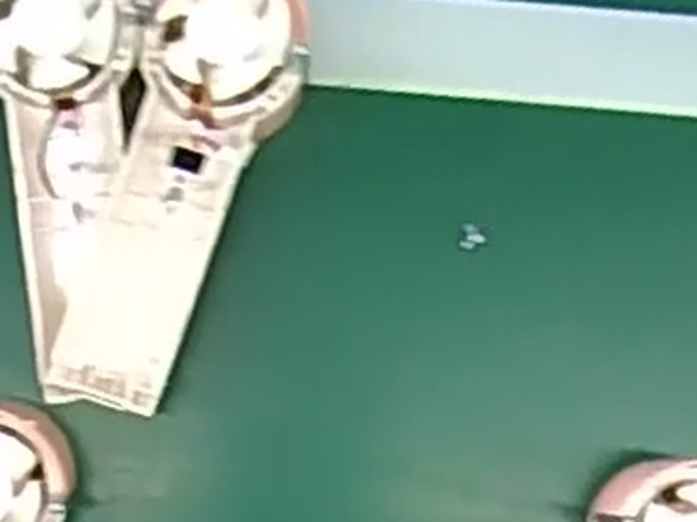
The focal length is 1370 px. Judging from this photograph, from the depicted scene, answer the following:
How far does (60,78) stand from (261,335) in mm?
138

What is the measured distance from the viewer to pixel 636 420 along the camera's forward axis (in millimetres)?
563

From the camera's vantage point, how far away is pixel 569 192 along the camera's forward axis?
22.17 inches

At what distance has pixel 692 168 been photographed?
0.558 m

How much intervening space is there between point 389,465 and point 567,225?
4.81 inches

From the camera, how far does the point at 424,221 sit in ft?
1.863

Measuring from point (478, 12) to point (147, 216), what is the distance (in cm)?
15.5

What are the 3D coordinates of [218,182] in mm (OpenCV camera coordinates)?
(-49, -30, 520)

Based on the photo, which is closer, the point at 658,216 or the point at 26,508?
the point at 26,508

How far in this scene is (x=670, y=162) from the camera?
558 millimetres

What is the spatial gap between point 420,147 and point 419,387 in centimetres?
9.9

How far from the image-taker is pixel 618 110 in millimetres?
559

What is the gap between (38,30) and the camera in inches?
19.85

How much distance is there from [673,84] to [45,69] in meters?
0.244

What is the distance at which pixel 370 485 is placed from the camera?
0.576 m

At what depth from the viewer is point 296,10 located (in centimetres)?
52.2

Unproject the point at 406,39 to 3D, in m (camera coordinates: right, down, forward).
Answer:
(0.022, -0.088, 0.557)

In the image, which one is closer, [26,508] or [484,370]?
[26,508]

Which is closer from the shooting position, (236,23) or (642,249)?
(236,23)

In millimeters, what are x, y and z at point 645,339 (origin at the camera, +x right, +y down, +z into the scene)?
(118, 32, 563)

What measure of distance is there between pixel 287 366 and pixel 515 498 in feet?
0.355
